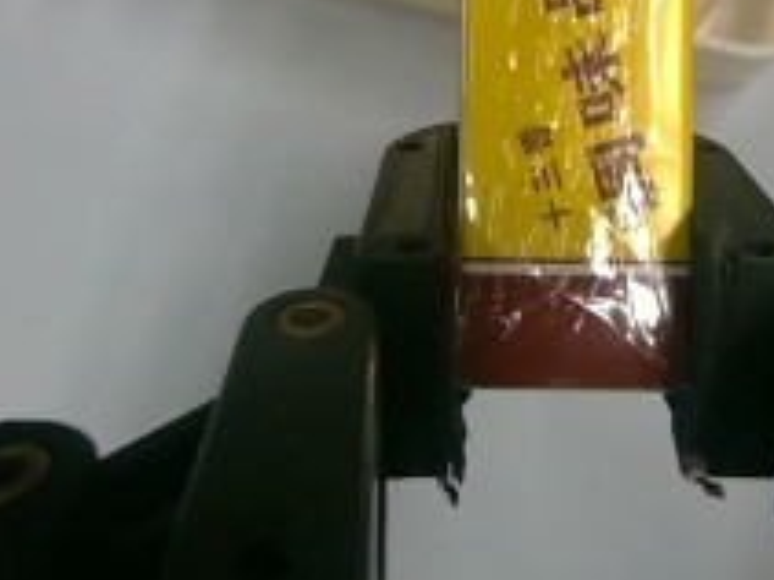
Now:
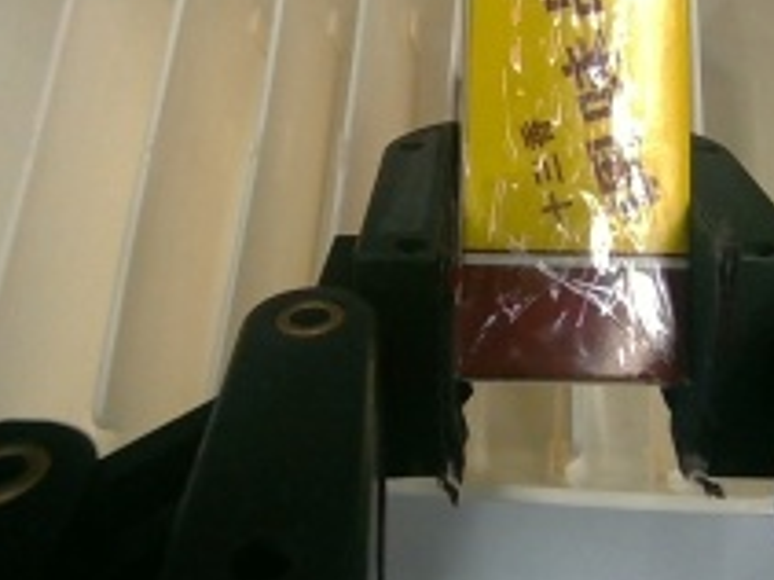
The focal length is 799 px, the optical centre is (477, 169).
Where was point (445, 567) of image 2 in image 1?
hidden
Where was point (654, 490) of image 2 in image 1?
hidden
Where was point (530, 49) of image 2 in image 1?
moved
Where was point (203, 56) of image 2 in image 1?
out of view
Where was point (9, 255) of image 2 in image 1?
out of view
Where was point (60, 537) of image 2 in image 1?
on the gripper
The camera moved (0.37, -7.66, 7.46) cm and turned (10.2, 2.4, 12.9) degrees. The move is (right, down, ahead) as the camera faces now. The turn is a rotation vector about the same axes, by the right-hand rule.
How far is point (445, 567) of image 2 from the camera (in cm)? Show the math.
Same point in image 1: hidden, so can't triangulate
Depth by eye: about 20.8 cm
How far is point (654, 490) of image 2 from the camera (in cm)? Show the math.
Same point in image 1: hidden, so can't triangulate
Depth by eye: about 16.7 cm
